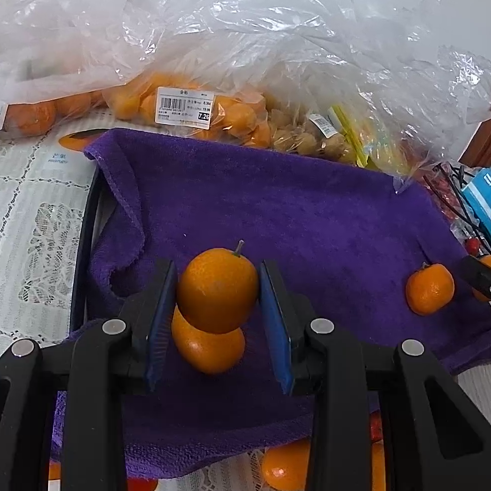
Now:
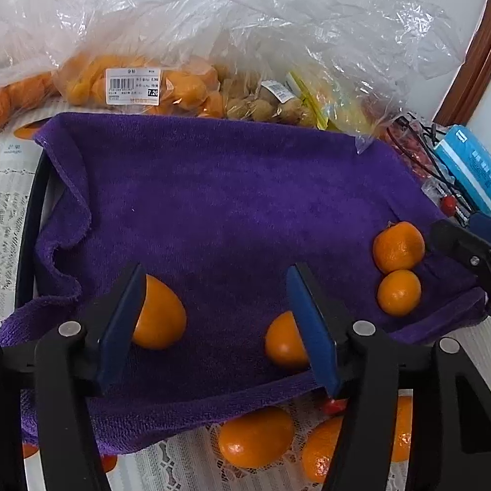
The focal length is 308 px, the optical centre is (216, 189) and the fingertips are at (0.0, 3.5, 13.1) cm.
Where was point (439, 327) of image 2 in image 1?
[457, 367]
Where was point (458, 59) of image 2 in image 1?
out of view
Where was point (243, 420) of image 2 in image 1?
[293, 446]
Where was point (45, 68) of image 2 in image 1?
[112, 82]
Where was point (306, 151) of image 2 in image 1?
[347, 188]
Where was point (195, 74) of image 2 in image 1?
[247, 103]
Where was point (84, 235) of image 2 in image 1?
[136, 257]
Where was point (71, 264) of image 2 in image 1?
[123, 285]
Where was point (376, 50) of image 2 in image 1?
[428, 97]
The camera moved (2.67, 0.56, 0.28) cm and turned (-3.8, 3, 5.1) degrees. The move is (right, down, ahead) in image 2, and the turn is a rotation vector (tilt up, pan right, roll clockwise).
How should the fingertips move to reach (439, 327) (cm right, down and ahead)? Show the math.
Match in image 1: (457, 367)
Lens distortion: too large to triangulate
Depth by eye ≈ 15.9 cm
Right of the camera ≈ 15.9 cm
Down from the camera ≈ 9.8 cm
From the fingertips = (right, down, depth) − fingertips = (15.9, 9.8, 15.9) − (0.0, 3.5, 13.1) = (15.9, 6.3, 2.8) cm
Between the fingers? no
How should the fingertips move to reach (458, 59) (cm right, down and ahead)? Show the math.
Match in image 1: out of view, so can't triangulate
Depth by eye ≈ 18.0 cm
Right of the camera ≈ 20.3 cm
Down from the camera ≈ -10.9 cm
From the fingertips = (right, down, depth) − fingertips = (20.3, -10.9, 18.0) − (0.0, 3.5, 13.1) = (20.3, -14.4, 4.9) cm
Between the fingers? no
